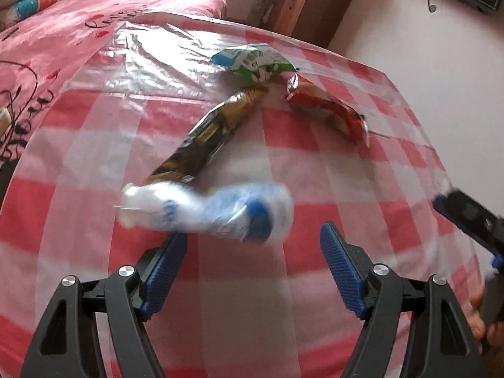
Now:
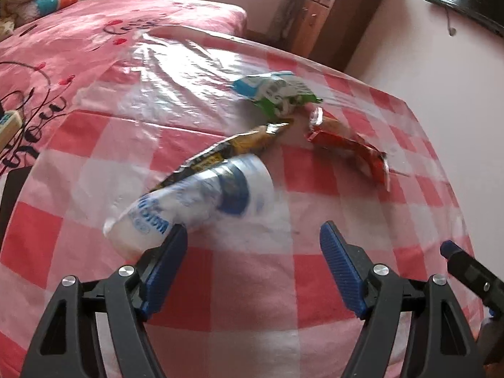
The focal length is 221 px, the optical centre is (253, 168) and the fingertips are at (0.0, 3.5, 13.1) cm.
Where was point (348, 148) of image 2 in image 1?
[325, 107]
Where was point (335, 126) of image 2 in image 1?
[312, 89]
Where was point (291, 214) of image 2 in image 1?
[273, 168]
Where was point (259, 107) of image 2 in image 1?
[238, 75]
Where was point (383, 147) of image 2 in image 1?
[362, 111]
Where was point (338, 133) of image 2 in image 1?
[314, 94]
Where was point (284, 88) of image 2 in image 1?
[260, 57]
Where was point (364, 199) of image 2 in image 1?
[344, 155]
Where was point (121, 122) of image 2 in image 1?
[109, 97]
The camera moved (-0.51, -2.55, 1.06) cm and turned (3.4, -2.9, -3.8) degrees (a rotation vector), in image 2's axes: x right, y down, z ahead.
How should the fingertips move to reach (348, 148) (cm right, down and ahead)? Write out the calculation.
Match in image 1: (325, 107)
Lens distortion: too large to triangulate
Depth ≈ 20.8 cm
Right of the camera ≈ 9.7 cm
Down from the camera ≈ -2.1 cm
From the fingertips = (right, down, depth) - fingertips = (9.7, -2.1, 20.8) - (0.0, 3.5, 13.1) = (9.7, -5.6, 7.7) cm
Between the fingers? no
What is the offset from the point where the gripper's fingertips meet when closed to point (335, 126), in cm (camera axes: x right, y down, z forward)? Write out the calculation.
Match in image 1: (312, 89)
Lens distortion: too large to triangulate
Depth ≈ 22.4 cm
Right of the camera ≈ 9.0 cm
Down from the camera ≈ -4.6 cm
From the fingertips = (right, down, depth) - fingertips = (9.0, -4.6, 22.4) - (0.0, 3.5, 13.1) = (9.0, -8.1, 9.3) cm
Between the fingers? no
